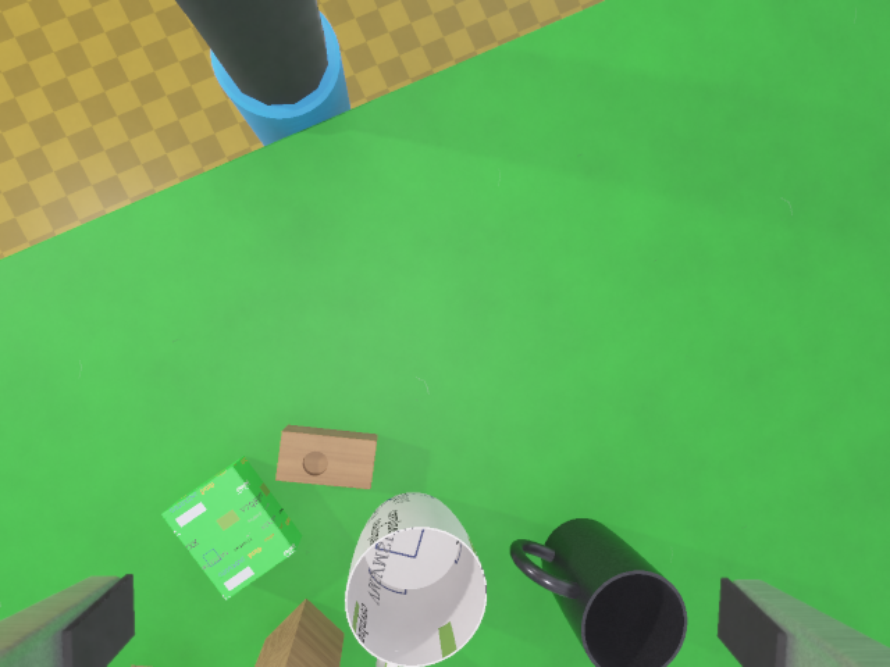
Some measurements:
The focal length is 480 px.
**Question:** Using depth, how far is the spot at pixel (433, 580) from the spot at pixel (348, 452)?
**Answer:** 12.5 cm.

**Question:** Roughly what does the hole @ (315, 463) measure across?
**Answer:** 1.8 cm.

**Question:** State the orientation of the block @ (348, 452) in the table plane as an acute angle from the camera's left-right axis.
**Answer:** 8°.

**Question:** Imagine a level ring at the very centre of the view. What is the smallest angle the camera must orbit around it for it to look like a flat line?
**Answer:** 83°.

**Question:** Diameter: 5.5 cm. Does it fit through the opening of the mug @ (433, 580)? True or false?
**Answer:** True.

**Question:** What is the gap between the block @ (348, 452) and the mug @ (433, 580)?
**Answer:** 1.6 cm.

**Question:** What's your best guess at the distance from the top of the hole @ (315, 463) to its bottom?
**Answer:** 0.6 cm.

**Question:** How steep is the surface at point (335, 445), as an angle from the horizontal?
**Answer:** 1°.

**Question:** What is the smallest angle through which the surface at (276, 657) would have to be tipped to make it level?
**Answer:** 90°.

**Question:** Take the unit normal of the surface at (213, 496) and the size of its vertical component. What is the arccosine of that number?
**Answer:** 0°.

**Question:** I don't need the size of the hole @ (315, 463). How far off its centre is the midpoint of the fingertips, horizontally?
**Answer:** 8.0 cm.

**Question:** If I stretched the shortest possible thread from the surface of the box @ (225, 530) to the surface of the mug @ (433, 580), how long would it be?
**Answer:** 4.2 cm.

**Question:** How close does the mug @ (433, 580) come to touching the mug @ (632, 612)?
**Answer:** 2.5 cm.

